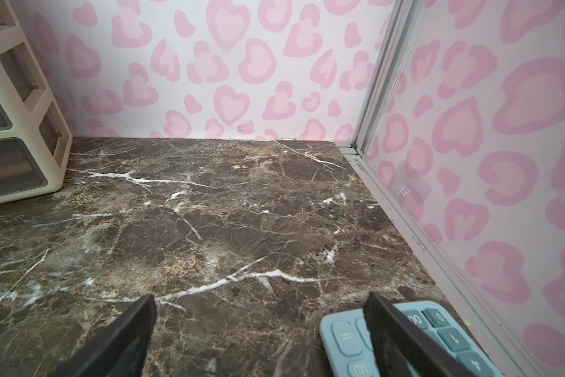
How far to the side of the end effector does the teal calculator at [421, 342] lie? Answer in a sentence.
The side offset from the fingertips to the teal calculator at [421, 342] works out to 5.0 centimeters right.
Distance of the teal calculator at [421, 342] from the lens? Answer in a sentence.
The camera is separated from the teal calculator at [421, 342] by 6.7 centimeters.
